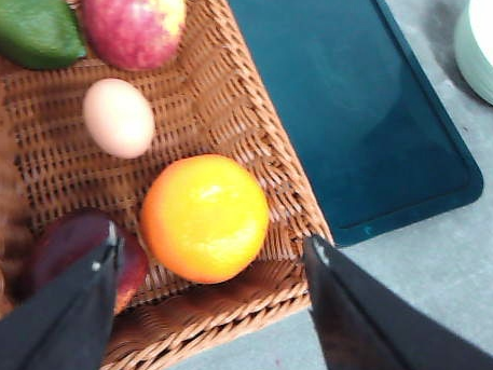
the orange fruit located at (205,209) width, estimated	2.9 in
